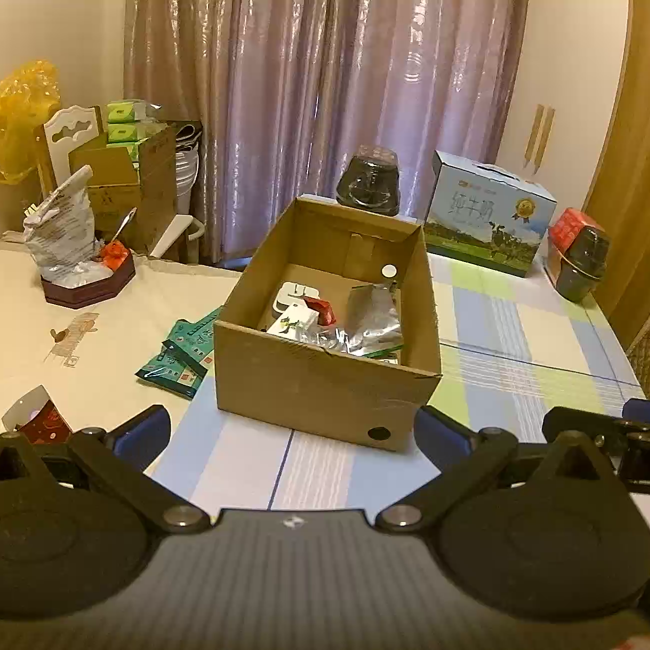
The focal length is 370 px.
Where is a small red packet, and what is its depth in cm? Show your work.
Pixel: (322, 310)
Edge pixels: (314, 298), (331, 325)
Apparent span = √((331 - 314)² + (325 - 298)²) = 32 px
True span ≈ 4.3 cm
Distance from the camera = focal length × true span / apparent span = 370 × 4.3 / 32 = 49.7 cm
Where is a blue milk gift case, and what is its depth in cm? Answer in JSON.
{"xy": [487, 213], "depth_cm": 66.8}
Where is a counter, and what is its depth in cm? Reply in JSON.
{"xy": [525, 350], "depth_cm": 54.9}
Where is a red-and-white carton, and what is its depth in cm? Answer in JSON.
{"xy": [37, 418], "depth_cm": 47.2}
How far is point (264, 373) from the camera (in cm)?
35.1
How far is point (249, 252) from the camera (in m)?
1.975
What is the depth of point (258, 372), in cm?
35.2
